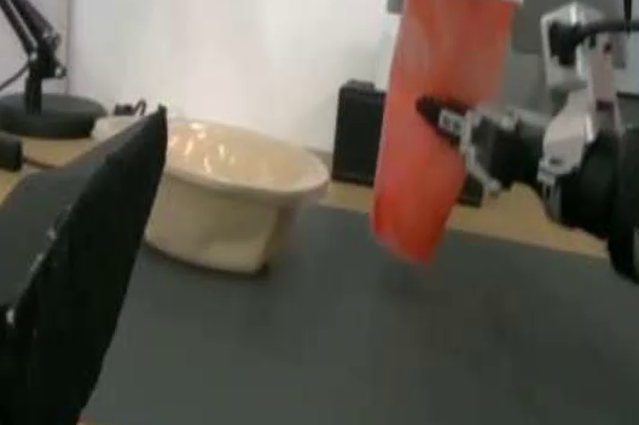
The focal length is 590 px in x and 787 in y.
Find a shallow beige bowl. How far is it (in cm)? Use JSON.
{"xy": [236, 185], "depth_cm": 42.4}
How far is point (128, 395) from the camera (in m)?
0.32
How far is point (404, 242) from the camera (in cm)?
49.8
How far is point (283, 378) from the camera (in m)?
0.35
